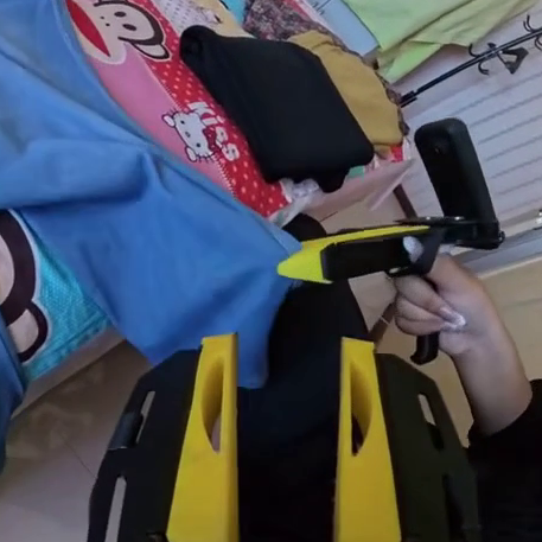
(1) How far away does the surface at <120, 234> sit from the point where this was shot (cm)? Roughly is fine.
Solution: Its depth is about 30cm.
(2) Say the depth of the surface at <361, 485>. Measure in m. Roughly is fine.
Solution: Depth: 0.06m.
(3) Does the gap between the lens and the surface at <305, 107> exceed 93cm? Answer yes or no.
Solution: No.
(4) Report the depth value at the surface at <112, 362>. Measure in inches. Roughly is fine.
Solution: 35in or so.
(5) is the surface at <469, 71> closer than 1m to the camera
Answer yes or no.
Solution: No.
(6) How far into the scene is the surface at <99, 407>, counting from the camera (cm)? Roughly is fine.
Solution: About 82cm.
